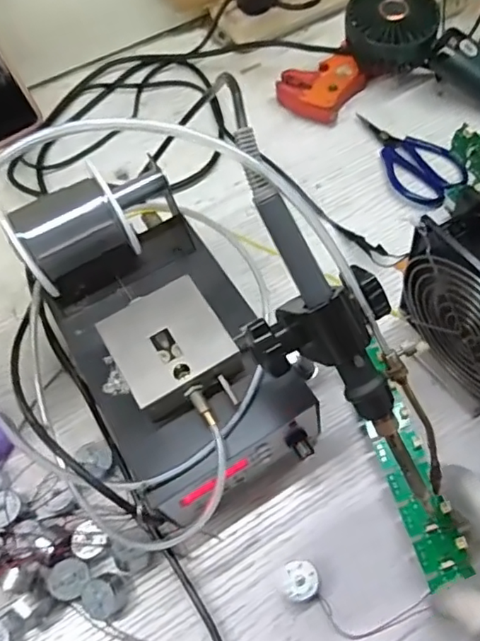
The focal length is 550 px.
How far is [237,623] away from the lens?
0.334 metres

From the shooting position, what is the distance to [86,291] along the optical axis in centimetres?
38.5

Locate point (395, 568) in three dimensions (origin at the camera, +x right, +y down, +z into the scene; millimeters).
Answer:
(100, 158, 342)

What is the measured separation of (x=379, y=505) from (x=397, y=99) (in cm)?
39.0

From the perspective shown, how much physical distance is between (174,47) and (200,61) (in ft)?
0.155

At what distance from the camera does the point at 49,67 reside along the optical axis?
633mm

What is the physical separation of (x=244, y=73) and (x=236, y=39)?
0.113 feet

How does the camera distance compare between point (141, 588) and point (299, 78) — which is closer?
point (141, 588)

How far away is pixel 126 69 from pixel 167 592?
502mm

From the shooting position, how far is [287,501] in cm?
36.9

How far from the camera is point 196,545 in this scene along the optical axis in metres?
0.364

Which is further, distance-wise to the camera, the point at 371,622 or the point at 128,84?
the point at 128,84

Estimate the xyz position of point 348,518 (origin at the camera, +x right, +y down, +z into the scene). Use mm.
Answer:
(73, 131, 359)

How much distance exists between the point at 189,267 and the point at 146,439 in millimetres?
125

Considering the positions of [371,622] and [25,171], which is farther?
[25,171]

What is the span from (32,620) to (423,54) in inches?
21.02

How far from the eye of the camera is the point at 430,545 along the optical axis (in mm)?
326

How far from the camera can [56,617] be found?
0.358 m

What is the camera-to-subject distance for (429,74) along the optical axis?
1.759 feet

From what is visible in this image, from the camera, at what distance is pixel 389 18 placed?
49.8 cm

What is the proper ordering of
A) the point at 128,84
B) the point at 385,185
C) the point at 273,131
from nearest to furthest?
the point at 385,185, the point at 273,131, the point at 128,84

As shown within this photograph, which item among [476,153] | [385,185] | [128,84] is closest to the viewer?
[476,153]

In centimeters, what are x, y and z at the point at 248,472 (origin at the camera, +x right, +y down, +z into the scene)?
(0.7, 9.6, 35.1)
